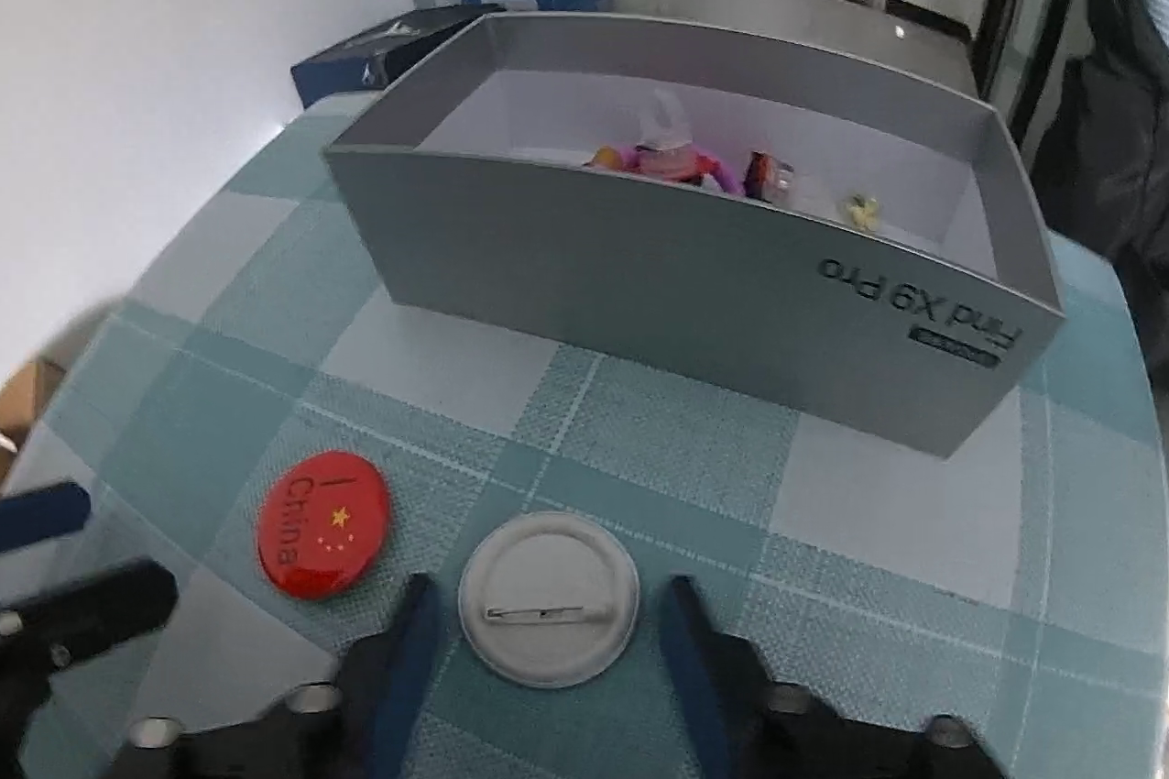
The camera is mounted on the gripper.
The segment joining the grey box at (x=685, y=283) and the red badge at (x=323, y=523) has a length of 4.3 in.
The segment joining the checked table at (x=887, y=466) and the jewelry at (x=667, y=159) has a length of 4.4 in.
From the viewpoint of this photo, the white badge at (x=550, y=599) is 5.0 in away.
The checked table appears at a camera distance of 5.3 in.
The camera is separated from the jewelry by 6.2 in.
